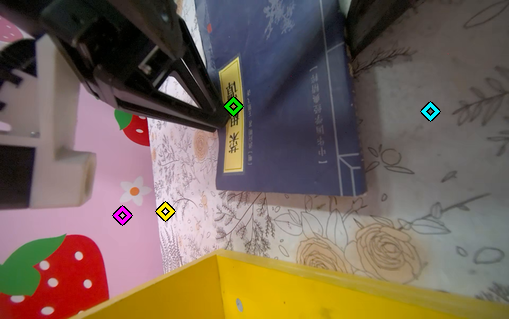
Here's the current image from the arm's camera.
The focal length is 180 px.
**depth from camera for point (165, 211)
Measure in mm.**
In this image, the depth of point (165, 211) is roughly 344 mm.

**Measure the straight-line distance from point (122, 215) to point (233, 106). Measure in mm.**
The Euclidean distance from point (122, 215) to point (233, 106) measures 401 mm.

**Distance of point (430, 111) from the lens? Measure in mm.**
Relative to the camera, point (430, 111) sits at a depth of 75 mm.

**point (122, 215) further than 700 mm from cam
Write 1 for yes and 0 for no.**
0

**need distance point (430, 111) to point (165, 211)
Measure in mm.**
The vector from point (430, 111) to point (165, 211) has a length of 393 mm.

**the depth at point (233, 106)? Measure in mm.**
Relative to the camera, point (233, 106) sits at a depth of 157 mm.

